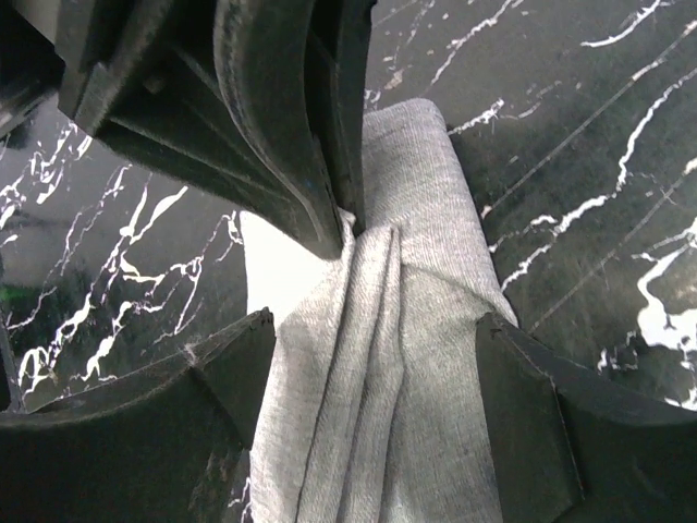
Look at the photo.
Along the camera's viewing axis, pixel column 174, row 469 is 8.6 centimeters out.
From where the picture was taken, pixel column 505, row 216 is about 15.6 centimeters away.
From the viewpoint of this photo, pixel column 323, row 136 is 12.1 centimeters away.
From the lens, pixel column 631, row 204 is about 13.4 centimeters away.
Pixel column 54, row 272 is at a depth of 32.4 centimeters.
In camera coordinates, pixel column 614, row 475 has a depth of 5.5 centimeters.
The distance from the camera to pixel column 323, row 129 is 11.8 centimeters.
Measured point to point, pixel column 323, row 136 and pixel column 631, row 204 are 9.3 centimeters apart.
